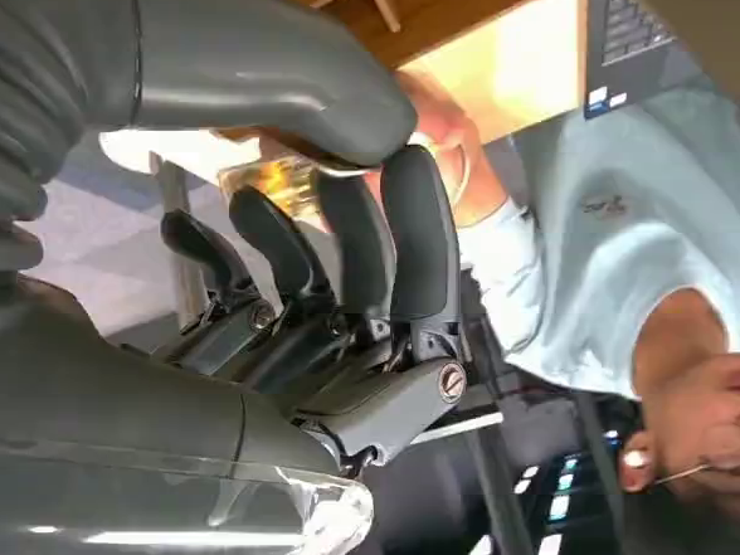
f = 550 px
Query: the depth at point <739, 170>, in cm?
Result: Around 67.0 centimeters
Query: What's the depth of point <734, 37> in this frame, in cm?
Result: Around 24.1 centimeters
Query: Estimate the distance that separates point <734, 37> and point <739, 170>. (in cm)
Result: Around 53.1 centimeters
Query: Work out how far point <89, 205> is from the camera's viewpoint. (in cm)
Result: Around 196.7 centimeters
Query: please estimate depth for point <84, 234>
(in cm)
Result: Around 214.3 centimeters
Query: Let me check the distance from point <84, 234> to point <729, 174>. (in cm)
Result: Around 213.5 centimeters
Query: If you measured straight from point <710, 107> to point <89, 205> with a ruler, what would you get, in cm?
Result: Around 191.3 centimeters
